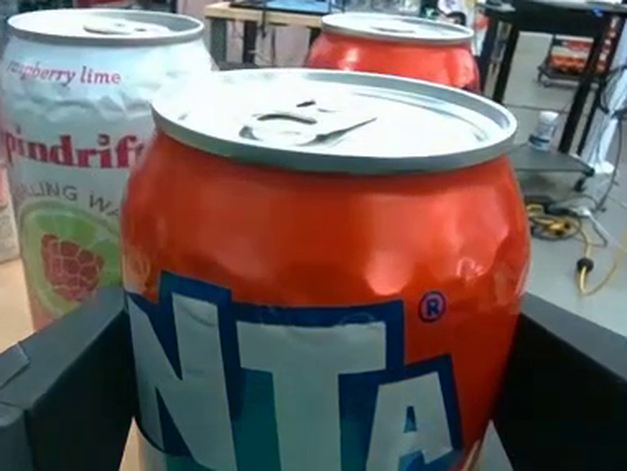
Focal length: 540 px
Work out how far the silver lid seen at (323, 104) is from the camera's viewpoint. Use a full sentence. Relative to the camera, the silver lid seen at (323, 104) sits at a depth of 3.1 inches.
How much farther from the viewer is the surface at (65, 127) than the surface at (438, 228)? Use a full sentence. The distance from the camera to the surface at (65, 127) exceeds that to the surface at (438, 228) by 2.6 inches.
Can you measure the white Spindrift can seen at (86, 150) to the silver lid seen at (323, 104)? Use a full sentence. The distance from the white Spindrift can seen at (86, 150) to the silver lid seen at (323, 104) is 3.1 inches.
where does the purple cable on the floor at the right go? no purple cable there, it's yellow
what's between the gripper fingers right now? An orange Fanta can is between the fingers.
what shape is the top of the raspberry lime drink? round, a flat disc
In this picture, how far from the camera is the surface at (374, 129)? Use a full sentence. Seen from the camera, the surface at (374, 129) lies at a depth of 2.8 inches.
